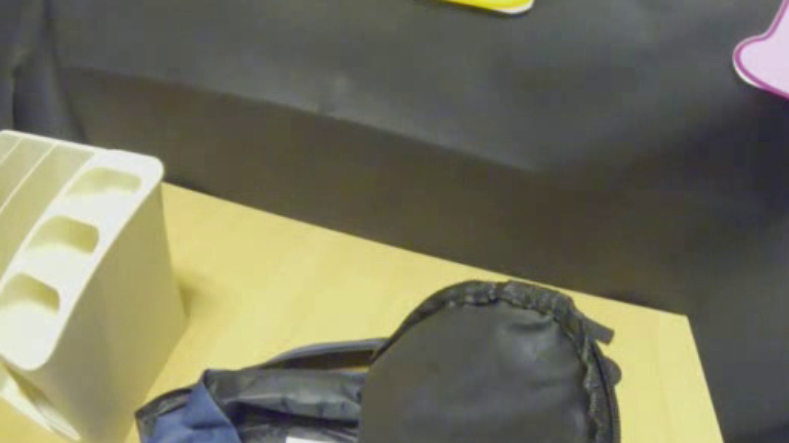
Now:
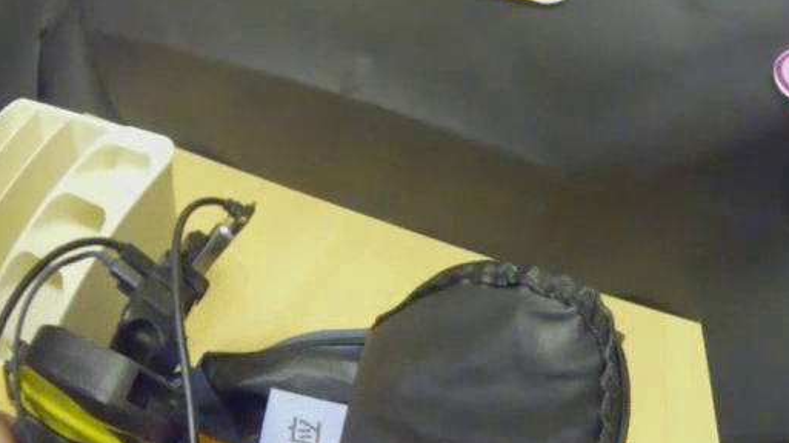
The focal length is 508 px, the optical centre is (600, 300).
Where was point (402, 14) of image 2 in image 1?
[375, 32]
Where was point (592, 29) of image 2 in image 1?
[560, 34]
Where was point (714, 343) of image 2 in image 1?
[702, 334]
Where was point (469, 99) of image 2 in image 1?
[446, 109]
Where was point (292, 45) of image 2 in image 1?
[269, 68]
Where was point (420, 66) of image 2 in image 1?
[396, 81]
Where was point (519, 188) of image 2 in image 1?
[499, 193]
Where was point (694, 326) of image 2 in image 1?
[681, 319]
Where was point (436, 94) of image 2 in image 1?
[412, 107]
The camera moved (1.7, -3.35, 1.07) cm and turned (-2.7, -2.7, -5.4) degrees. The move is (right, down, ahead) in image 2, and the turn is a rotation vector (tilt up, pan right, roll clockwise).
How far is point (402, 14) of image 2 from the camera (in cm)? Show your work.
Same point in image 1: (375, 32)
Lens distortion: too large to triangulate
Depth ≈ 44.0 cm
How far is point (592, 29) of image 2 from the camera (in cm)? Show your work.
Same point in image 1: (560, 34)
Lens distortion: too large to triangulate
Depth ≈ 43.4 cm
